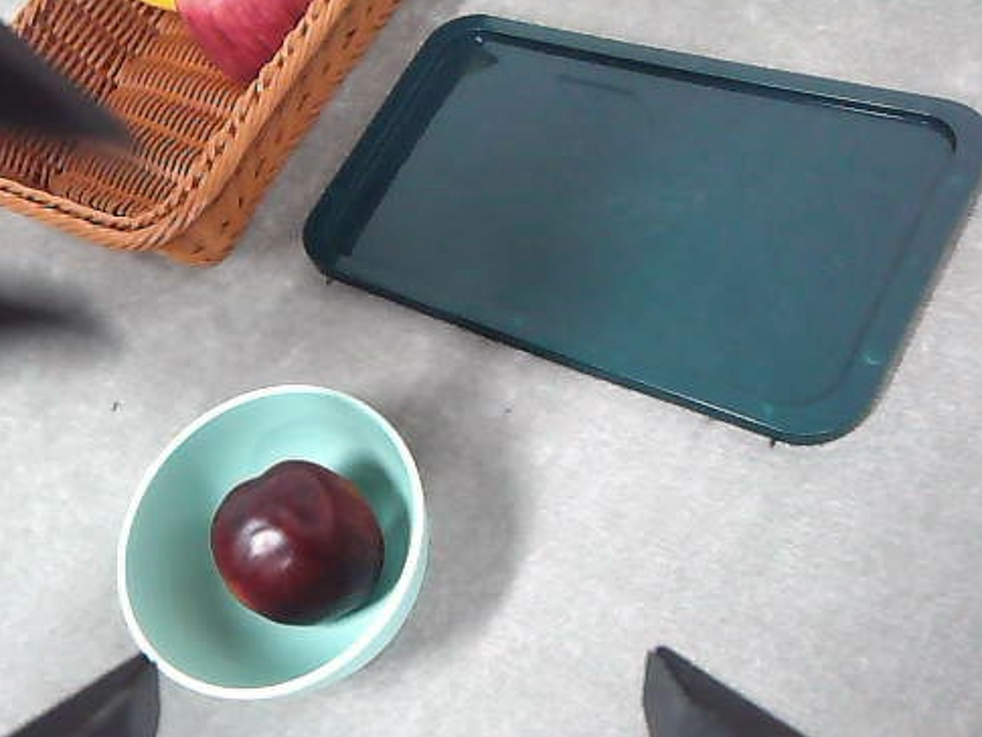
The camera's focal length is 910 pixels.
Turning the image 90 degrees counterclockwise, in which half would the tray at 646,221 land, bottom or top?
top
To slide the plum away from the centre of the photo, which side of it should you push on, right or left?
right
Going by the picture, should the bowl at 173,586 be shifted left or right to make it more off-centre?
left
